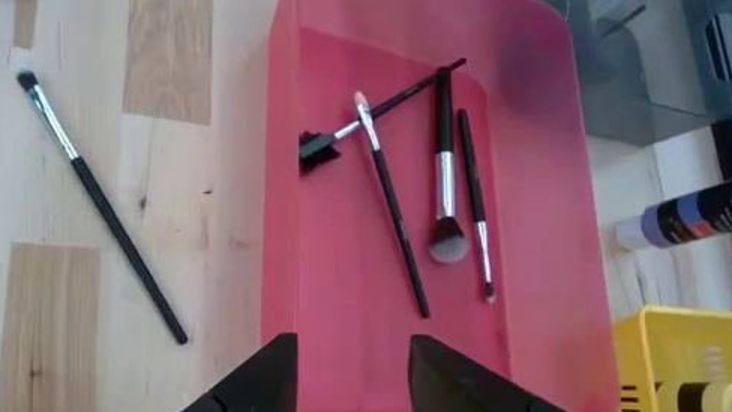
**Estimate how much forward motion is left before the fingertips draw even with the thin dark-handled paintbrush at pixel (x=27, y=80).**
15.5 cm

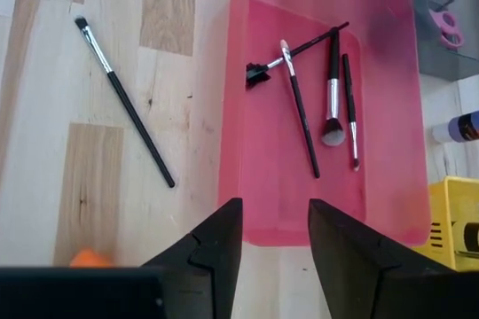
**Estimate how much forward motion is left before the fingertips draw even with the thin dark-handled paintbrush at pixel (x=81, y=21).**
15.4 cm

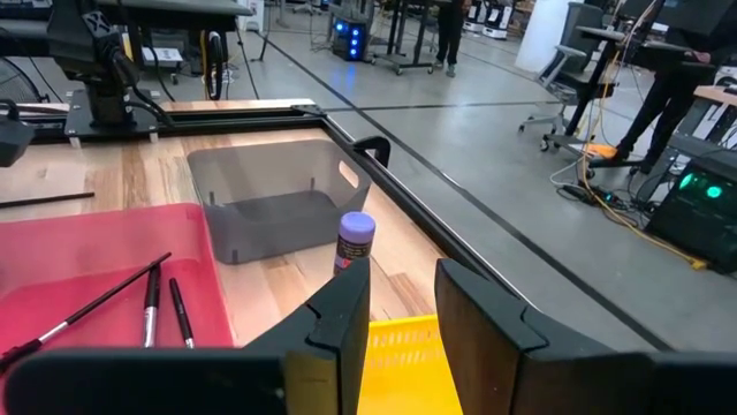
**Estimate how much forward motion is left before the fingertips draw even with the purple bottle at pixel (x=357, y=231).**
21.8 cm

